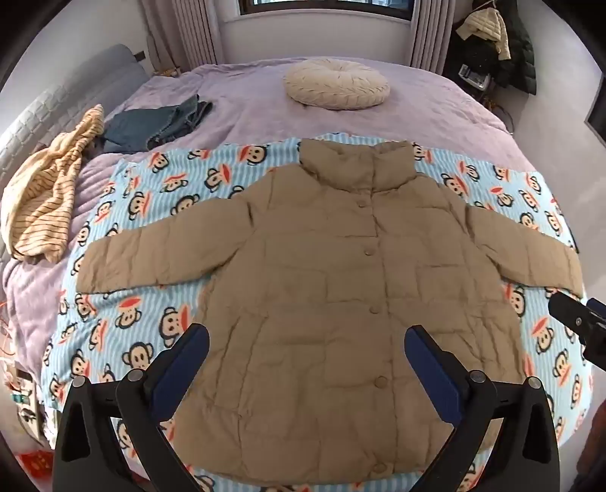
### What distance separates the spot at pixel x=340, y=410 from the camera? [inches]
I'd say 9.7 in.

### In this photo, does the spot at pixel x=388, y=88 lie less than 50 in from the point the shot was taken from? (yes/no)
yes

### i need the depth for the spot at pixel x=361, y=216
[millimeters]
The spot at pixel x=361, y=216 sits about 408 mm away.

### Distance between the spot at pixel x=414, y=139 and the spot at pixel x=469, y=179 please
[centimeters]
They're about 19.3 cm apart.

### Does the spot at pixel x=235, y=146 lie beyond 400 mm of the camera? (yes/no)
yes

